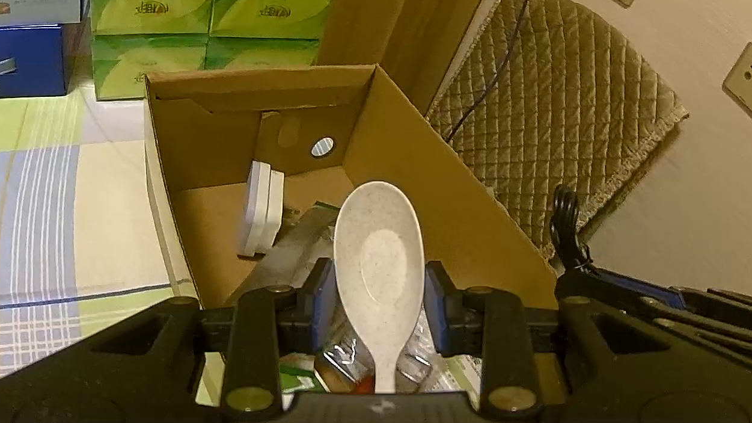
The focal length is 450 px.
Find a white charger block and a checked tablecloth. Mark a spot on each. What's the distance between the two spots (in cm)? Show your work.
White charger block: at (264, 208), depth: about 33.1 cm
Checked tablecloth: at (25, 211), depth: about 30.3 cm
Offset in the image plane: about 22.7 cm
Depth offset = 33.1 - 30.3 = 2.8 cm
Straight-line distance = sqrt(offset in the image plane^2 + depth offset^2) = sqrt(22.7^2 + 2.8^2) = 22.9 cm
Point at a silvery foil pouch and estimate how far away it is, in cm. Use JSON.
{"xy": [290, 244], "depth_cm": 33.8}
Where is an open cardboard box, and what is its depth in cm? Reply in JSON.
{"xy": [434, 169], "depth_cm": 36.4}
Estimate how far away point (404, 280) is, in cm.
15.3
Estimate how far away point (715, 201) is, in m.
0.57
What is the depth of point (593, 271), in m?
0.18
